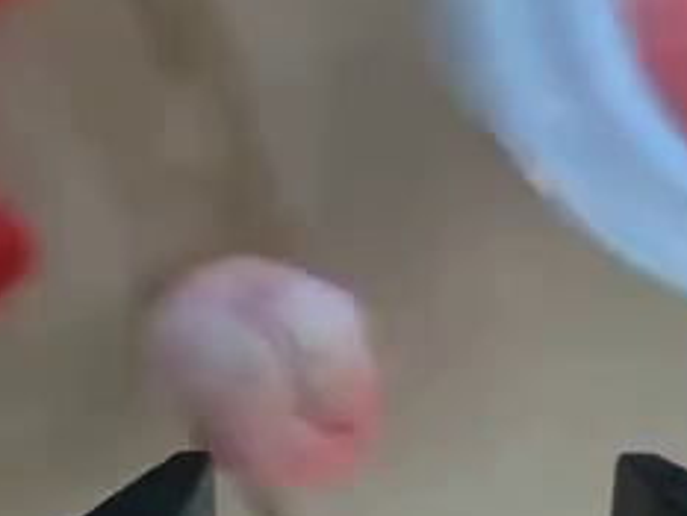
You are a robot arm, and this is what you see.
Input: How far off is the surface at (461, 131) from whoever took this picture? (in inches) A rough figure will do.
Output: 5 inches
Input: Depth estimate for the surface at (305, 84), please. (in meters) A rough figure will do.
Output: 0.13 meters
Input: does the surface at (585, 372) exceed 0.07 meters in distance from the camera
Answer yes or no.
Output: Yes
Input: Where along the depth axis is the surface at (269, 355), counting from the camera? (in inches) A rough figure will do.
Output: 4 inches
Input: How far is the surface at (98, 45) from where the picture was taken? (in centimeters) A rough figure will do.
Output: 12 centimeters
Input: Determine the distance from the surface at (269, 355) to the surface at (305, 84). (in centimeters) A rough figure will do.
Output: 4 centimeters
